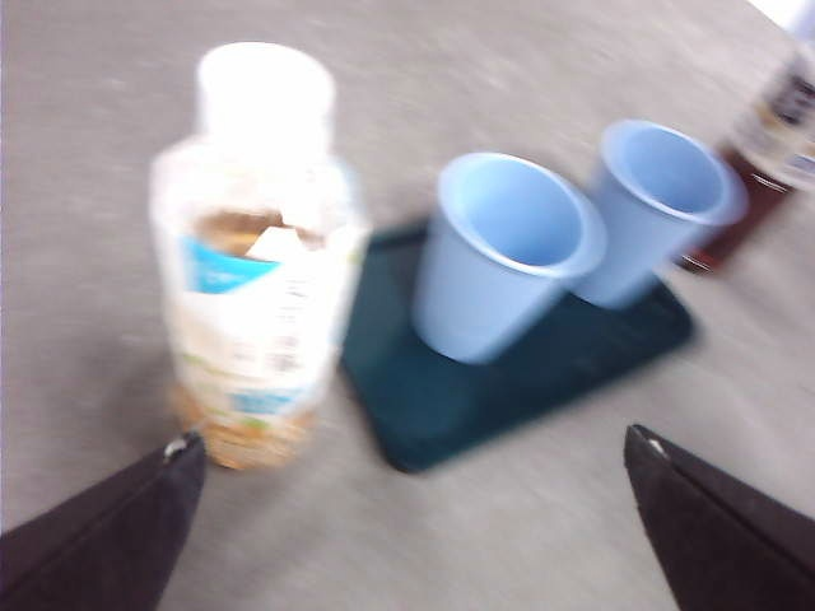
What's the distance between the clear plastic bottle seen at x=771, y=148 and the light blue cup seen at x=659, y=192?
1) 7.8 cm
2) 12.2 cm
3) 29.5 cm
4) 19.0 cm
1

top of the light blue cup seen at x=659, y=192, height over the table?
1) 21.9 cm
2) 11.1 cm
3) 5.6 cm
2

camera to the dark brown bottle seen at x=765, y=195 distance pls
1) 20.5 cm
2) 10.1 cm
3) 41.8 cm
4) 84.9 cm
3

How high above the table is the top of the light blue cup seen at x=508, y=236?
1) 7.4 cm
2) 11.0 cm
2

